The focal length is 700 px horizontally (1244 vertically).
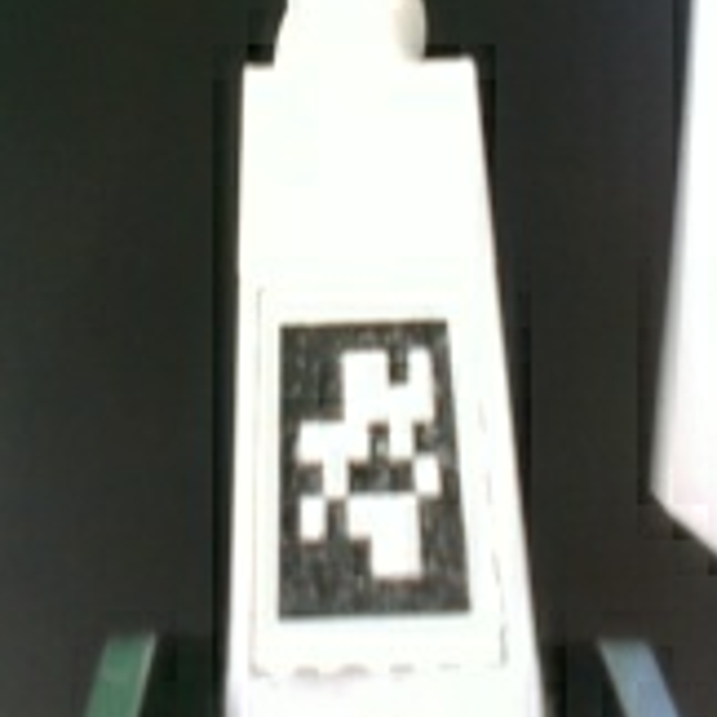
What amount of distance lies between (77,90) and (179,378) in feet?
0.183

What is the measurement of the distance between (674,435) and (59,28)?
0.530 feet

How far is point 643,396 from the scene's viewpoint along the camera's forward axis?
16.6cm

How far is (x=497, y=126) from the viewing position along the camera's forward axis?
18.7cm

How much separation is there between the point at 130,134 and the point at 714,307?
14.6cm

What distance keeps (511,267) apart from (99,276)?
0.320 feet

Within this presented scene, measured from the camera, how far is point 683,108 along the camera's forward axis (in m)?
0.197

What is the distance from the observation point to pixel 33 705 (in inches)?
5.05

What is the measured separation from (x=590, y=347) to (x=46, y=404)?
123 millimetres

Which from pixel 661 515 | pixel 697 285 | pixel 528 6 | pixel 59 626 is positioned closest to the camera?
pixel 59 626

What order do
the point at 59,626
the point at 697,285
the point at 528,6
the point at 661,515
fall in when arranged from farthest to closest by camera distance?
the point at 528,6 > the point at 697,285 > the point at 661,515 > the point at 59,626

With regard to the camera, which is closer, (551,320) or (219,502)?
(219,502)

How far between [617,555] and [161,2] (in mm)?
138

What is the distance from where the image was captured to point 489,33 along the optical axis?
198 mm

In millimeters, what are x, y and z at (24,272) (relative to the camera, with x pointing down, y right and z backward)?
(-11, -75, -154)

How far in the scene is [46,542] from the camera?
0.137 meters

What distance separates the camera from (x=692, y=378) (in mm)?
169

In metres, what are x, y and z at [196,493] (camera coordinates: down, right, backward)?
(0.016, -0.033, -0.144)

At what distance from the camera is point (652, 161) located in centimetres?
18.9

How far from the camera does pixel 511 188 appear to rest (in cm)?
18.0

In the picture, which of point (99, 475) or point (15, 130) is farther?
point (15, 130)

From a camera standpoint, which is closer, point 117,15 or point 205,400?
point 205,400

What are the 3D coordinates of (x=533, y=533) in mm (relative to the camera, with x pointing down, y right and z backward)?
(21, 37, -151)
